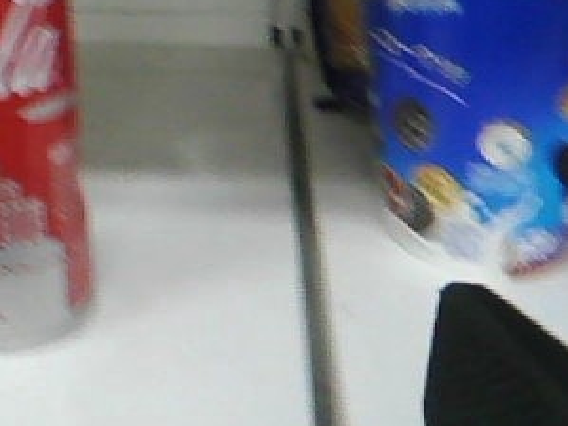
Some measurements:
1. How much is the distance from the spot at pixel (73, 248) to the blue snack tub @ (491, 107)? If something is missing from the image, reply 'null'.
about 0.138 metres
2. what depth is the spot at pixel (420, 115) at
about 0.317 metres
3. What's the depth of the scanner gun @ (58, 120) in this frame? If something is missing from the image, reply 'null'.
null
